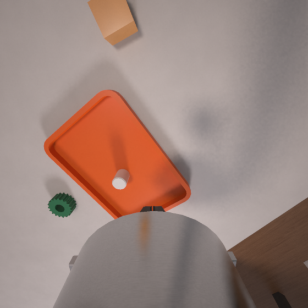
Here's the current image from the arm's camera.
1. Next target the block: what gripper-frame move gets the fingertips there?
a. left 1in, up 7in, forward 3in
b. right 1in, down 7in, forward 3in
c. right 1in, up 7in, forward 3in
d. left 1in, down 7in, forward 3in
a.
2. How far would the fingers have to move in a straight line to touch the gear?
a. 13in
b. 3in
c. 8in
d. 5in
c.
3. how far sideways is the cylinder from the tool tip
a. left 2in
b. right 2in
a.
4. If the gripper moves 5in in the direction it points, is it still short of the cylinder, or not?
a. Yes
b. No
b.
